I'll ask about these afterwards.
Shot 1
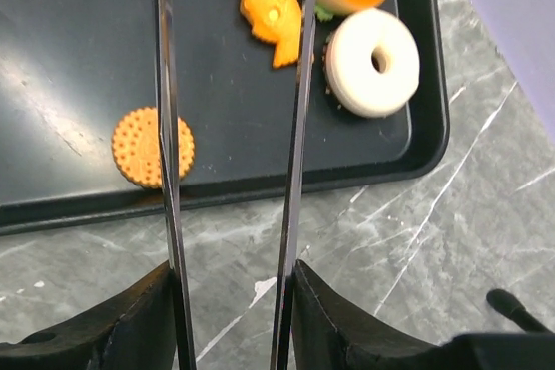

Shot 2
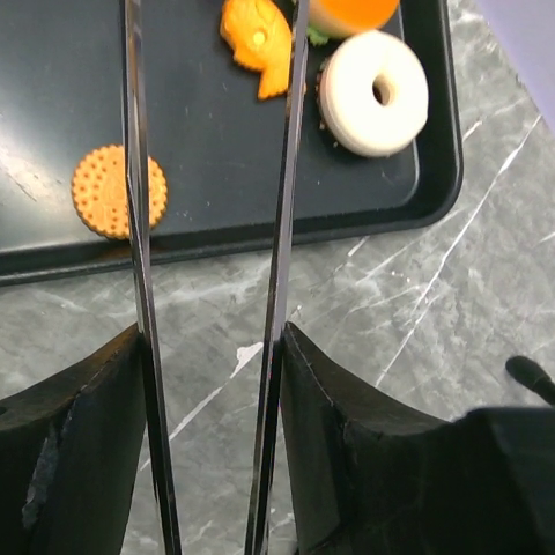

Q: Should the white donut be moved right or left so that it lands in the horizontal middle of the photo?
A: left
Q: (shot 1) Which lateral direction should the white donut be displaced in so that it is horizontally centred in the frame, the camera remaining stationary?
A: left
